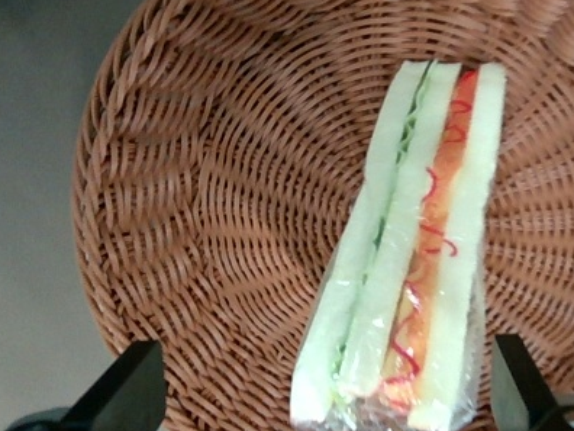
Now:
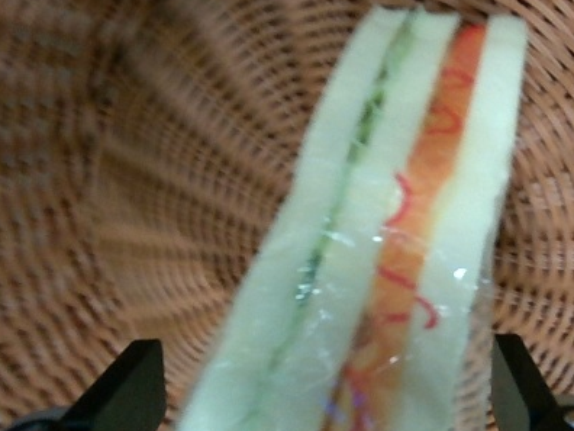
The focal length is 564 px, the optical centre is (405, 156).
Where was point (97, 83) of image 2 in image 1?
[203, 124]
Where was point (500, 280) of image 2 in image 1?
[500, 241]
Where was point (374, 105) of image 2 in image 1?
[410, 126]
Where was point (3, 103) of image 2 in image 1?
[145, 144]
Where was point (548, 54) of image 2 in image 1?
[521, 84]
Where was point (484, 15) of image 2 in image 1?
[476, 62]
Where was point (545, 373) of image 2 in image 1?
[535, 307]
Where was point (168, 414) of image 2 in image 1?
[265, 361]
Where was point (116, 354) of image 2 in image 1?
[222, 321]
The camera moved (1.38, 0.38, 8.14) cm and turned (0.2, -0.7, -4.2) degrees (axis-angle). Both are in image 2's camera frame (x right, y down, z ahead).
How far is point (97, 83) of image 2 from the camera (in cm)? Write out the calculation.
Same point in image 1: (203, 124)
Lens distortion: small
With the camera's turn undone = (203, 124) rotated by (-0.2, 0.7, 4.2) degrees = (214, 112)
Disparity in x = 214 - 97 = 117 px
Pixels from centre = 214 - 405 = -191 px
Depth = (focal length * move right - pixels from centre * move ahead) / disparity = (564 * 1.38 - (-191) * 8.14) / 117 = (778.32 - (-1554.74)) / 117 = 2333.06 / 117 = 19.9 cm
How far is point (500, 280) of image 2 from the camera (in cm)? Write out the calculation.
Same point in image 1: (500, 241)
Lens distortion: small
With the camera's turn undone = (500, 241) rotated by (-0.2, 0.7, 4.2) degrees = (501, 250)
Disparity in y = 250 - 280 = -30 px
Pixels from centre = 250 - 156 = 94 px
Depth = (focal length * move down - pixels from centre * move ahead) / disparity = (564 * 0.38 - 94 * 8.14) / (-30) = (214.32 - 765.16) / (-30) = -550.84 / (-30) = 18.4 cm
